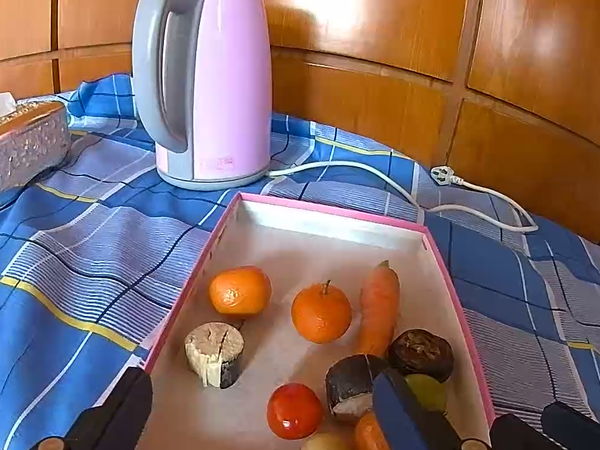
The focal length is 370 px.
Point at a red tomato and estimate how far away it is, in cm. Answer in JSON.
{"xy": [295, 412], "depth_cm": 16.9}
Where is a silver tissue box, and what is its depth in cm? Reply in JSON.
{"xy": [5, 153], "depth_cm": 34.4}
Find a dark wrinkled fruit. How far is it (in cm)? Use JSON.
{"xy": [422, 355], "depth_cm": 20.4}
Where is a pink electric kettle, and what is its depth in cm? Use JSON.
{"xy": [208, 81], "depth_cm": 32.9}
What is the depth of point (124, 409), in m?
0.089
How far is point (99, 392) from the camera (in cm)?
18.5
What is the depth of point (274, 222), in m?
0.342
